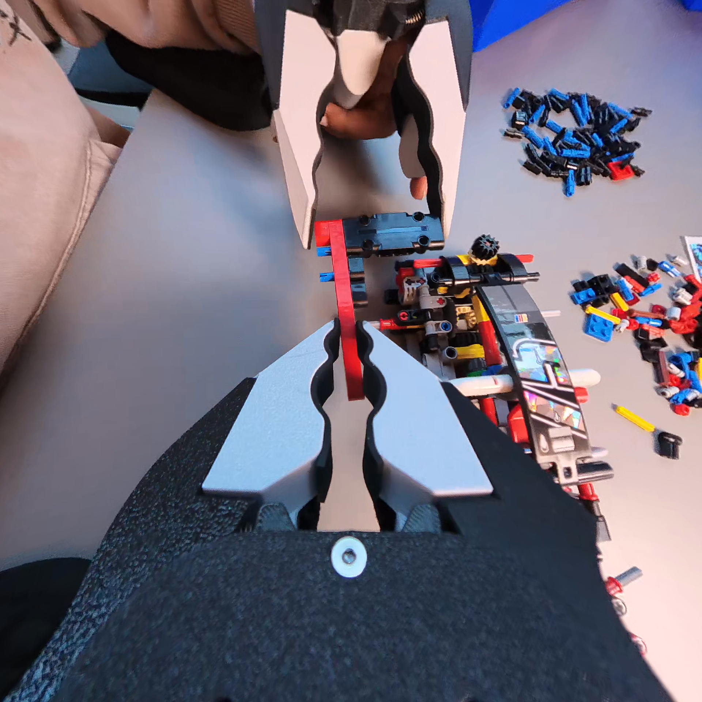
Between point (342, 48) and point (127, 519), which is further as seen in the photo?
point (342, 48)

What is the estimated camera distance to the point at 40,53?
0.631 feet

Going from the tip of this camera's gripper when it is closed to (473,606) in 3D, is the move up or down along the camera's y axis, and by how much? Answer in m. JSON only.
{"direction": "down", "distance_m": 0.053}

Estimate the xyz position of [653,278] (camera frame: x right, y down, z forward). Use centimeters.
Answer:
(22.5, -5.4, 21.9)

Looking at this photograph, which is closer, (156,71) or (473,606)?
(473,606)

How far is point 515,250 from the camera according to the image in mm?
225

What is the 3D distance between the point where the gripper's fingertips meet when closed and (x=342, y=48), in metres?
0.148

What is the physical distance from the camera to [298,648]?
0.040 metres

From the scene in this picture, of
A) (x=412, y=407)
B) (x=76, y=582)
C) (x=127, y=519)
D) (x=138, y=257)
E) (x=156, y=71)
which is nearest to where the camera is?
(x=127, y=519)

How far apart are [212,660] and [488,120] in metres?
0.359

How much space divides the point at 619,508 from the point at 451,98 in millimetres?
253

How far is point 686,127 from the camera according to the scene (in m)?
0.277

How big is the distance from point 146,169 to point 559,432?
30.7 cm

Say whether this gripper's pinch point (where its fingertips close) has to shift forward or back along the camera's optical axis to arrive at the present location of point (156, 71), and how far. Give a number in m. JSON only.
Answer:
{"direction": "forward", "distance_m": 0.077}

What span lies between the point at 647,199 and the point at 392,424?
0.328m

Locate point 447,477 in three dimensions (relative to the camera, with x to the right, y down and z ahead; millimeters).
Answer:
(22, 29, 66)

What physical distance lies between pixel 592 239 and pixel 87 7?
410 mm

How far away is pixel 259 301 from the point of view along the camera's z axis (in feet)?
0.649

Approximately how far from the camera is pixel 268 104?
231 millimetres

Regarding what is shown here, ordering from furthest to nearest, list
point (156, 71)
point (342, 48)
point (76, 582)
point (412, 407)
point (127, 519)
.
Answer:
1. point (156, 71)
2. point (342, 48)
3. point (76, 582)
4. point (412, 407)
5. point (127, 519)

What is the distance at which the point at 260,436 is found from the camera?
0.248 feet

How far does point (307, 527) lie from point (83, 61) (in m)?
0.529

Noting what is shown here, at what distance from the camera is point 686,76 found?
0.979 ft

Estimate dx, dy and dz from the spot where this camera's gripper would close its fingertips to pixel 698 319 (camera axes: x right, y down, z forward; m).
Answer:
(0.255, -0.009, 0.063)

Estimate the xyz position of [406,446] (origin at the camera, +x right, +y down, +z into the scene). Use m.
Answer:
(0.014, 0.024, 0.073)

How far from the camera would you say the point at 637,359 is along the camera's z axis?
206 mm

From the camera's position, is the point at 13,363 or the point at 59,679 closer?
the point at 59,679
